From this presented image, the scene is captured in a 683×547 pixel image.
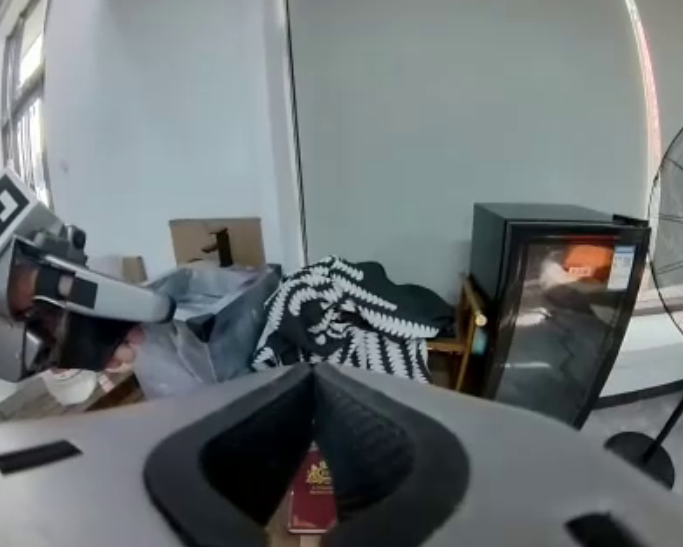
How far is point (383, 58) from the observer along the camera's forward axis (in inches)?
38.01

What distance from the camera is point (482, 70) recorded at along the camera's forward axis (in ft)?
2.922

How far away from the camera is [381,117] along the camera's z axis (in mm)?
1071

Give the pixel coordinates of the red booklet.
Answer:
[313,486]

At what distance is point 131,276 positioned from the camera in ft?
4.866

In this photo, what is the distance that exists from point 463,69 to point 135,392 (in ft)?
7.795

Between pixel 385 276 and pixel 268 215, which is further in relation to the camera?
pixel 268 215

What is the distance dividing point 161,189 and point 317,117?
946mm

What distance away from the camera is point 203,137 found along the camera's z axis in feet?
3.506

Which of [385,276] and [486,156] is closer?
[385,276]

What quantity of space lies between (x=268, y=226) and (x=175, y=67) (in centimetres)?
101.5

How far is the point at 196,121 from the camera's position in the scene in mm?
1047

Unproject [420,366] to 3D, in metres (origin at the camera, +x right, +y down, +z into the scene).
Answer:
(0.241, 0.284, 0.797)

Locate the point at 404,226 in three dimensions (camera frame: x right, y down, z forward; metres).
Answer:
(0.297, -0.217, 1.223)

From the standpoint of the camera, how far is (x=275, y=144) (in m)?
1.021

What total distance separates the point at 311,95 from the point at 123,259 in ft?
5.344

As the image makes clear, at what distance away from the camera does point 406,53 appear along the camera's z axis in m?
0.935

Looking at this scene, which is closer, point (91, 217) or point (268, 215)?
point (268, 215)
